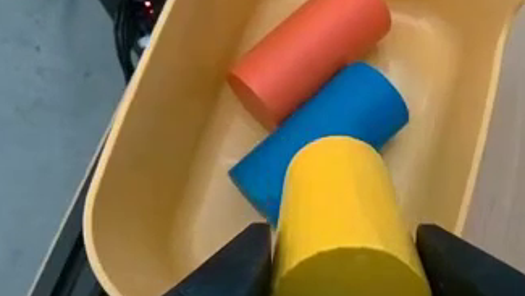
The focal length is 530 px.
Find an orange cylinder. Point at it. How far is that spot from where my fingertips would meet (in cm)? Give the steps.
Where the fingertips would meet: pixel (344, 257), depth ≈ 11.0 cm
Orange cylinder: pixel (310, 39), depth ≈ 17.8 cm
Ahead = object depth − fingertip depth = 17.8 − 11.0 = 6.8 cm
Right of the fingertips ≈ -0.5 cm
Down from the fingertips ≈ -6.2 cm
Total distance = √(ahead² + right² + down²) = √(6.8² + (-0.5)² + (-6.2)²) = 9.2 cm
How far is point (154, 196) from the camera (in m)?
0.164
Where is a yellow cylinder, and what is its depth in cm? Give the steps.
Location: (344, 264)
Opposite edges: (275, 253), (422, 267)
Apparent size = √((422 − 275)² + (267 − 253)²) = 148 px
Physical size ≈ 2.6 cm
Distance = focal length × physical size / apparent size = 530 × 2.6 / 148 = 9.3 cm
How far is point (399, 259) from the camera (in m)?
0.086
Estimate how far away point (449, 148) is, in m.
0.185
